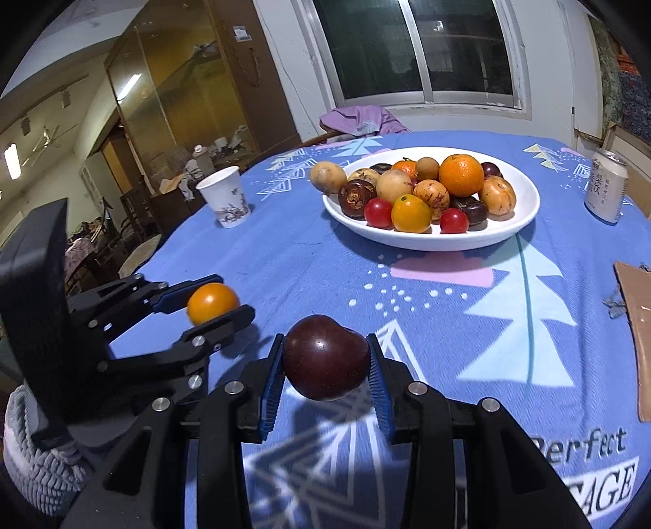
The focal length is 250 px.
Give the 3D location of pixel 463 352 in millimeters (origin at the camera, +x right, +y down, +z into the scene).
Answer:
(90, 49, 143)

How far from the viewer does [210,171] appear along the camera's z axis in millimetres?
1205

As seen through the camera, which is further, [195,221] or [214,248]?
[195,221]

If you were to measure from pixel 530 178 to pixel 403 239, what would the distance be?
30.2 cm

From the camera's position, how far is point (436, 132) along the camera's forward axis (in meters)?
0.48

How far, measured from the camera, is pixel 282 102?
3.949ft

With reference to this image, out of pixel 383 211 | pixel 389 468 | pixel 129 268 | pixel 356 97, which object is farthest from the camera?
pixel 129 268

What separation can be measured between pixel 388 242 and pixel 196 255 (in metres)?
0.28

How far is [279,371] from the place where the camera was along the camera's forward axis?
99 millimetres

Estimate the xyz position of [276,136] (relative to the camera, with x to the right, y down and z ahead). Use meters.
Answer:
(-0.282, -0.790, 1.220)

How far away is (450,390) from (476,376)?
0.02 meters

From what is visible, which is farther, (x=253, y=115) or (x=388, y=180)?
(x=253, y=115)

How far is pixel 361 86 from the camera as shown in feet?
3.88

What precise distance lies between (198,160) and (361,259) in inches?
52.34

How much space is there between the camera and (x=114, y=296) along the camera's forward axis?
0.13m

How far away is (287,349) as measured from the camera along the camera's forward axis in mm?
105

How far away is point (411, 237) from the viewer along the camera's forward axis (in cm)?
18.1
